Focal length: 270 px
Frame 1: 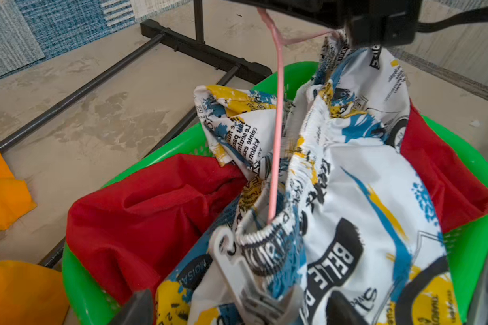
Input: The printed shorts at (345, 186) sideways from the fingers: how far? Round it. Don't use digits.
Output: Three inches right.
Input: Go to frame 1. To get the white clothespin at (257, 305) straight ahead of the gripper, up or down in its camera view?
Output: Down.
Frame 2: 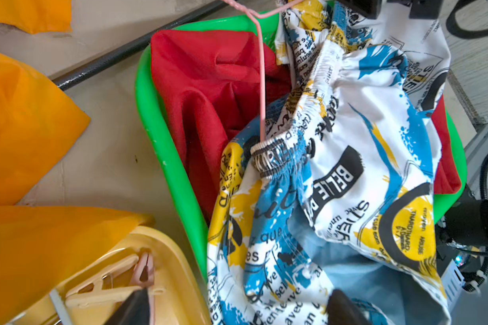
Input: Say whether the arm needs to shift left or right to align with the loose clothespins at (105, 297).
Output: Left.
